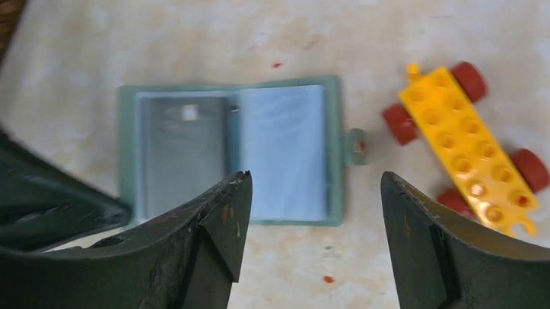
Is the yellow block on the gripper's right or left side? Reply in plain English.
Relative to my fingers, the yellow block is on my right.
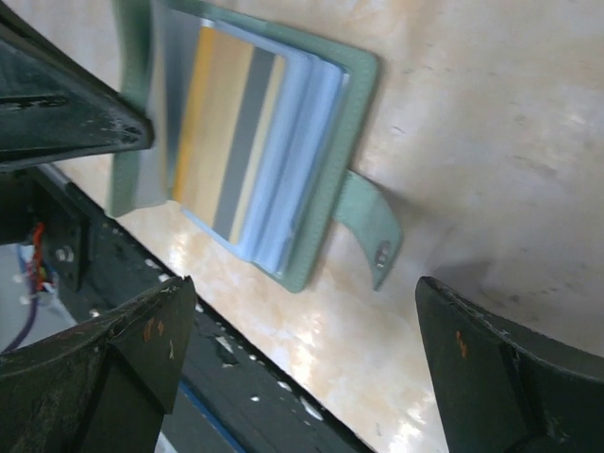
Is the grey-green folding card holder @ x=347, y=200 on the gripper's right or left side? Reply in plain English.
Relative to my fingers, the grey-green folding card holder @ x=347, y=200 is on my right.
